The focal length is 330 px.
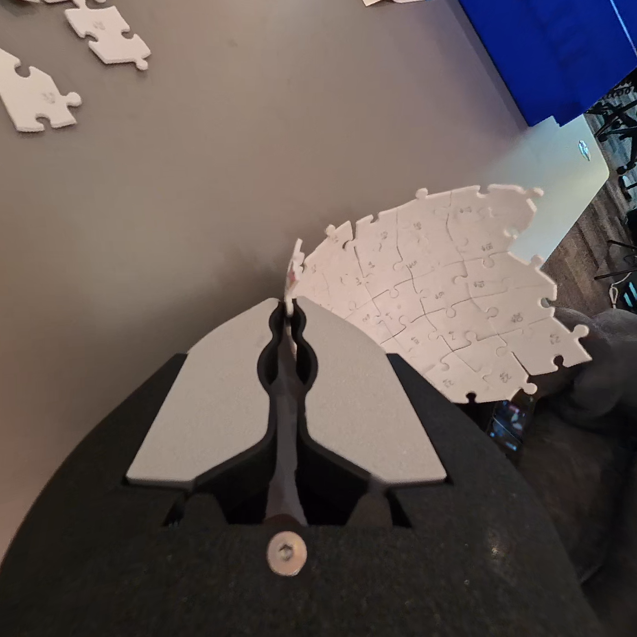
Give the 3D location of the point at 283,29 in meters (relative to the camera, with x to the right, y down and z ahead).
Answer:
(-0.027, -0.205, 0.237)

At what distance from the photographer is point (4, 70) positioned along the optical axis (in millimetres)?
131

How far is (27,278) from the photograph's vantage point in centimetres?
12.2

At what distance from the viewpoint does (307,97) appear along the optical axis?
0.774 ft

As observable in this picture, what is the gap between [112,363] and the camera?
0.132 meters

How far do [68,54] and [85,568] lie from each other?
21.1cm

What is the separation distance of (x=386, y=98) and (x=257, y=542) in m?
0.334

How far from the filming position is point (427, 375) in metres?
0.193

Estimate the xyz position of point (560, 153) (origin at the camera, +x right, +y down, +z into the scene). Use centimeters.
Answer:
(33.5, -23.0, 49.7)

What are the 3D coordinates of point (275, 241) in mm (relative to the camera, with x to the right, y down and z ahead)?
(-27, -45, 193)

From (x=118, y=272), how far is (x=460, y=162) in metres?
0.325

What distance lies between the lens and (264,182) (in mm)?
198

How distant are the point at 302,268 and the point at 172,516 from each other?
0.400 ft

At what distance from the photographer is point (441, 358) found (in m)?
0.192

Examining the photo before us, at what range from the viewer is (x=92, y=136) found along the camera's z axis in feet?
0.484

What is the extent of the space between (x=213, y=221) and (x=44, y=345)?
0.097 metres

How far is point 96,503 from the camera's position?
55 millimetres
